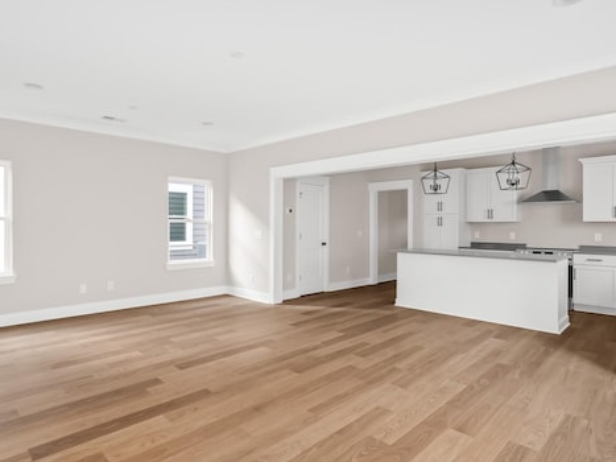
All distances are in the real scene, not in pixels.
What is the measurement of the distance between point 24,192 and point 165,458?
4.25 metres

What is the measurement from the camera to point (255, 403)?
297cm

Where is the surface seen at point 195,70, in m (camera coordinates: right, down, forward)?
(-1.03, -1.46, 3.66)

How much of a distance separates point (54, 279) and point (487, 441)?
5.22 metres

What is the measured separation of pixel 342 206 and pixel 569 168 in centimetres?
378

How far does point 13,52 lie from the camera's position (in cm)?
316

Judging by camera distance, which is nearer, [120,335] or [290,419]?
[290,419]

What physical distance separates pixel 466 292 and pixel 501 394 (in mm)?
2634

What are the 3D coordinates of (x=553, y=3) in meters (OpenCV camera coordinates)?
(1.53, -1.43, 2.70)

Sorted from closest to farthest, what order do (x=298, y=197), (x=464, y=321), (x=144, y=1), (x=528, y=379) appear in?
(x=144, y=1)
(x=528, y=379)
(x=464, y=321)
(x=298, y=197)

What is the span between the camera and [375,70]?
3.76 metres

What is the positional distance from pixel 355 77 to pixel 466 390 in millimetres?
2885

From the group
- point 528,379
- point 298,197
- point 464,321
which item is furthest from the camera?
point 298,197

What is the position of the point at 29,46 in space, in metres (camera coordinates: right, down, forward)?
(-2.20, -1.45, 3.08)

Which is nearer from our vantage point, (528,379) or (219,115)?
(528,379)

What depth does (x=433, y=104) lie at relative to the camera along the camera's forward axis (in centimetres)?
457

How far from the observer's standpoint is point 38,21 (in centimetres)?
269

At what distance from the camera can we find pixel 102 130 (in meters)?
5.60

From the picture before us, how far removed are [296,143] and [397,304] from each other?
9.70 ft

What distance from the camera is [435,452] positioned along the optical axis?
243 cm

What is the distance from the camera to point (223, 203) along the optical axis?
23.7 feet

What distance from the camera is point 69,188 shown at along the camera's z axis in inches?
210

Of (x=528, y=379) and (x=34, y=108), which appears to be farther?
(x=34, y=108)
